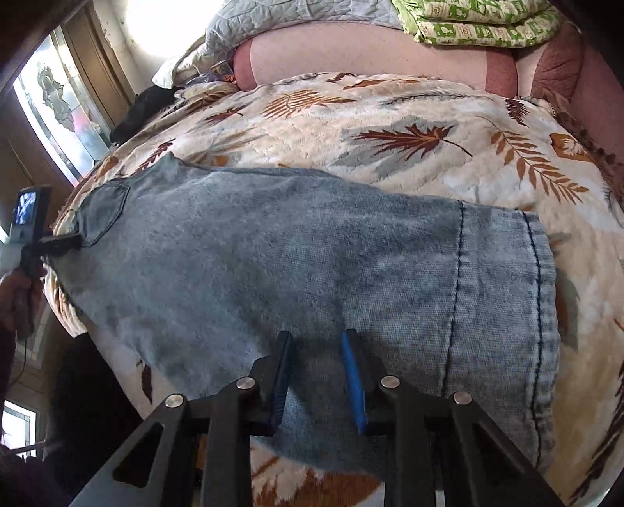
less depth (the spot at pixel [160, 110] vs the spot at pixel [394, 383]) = The spot at pixel [394, 383]
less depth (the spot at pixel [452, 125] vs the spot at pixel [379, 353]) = The spot at pixel [379, 353]
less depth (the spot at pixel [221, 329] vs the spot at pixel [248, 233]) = The spot at pixel [221, 329]
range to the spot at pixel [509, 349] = 86 mm
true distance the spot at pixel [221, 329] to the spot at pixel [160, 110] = 965 mm
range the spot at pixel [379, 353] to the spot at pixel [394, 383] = 30 mm
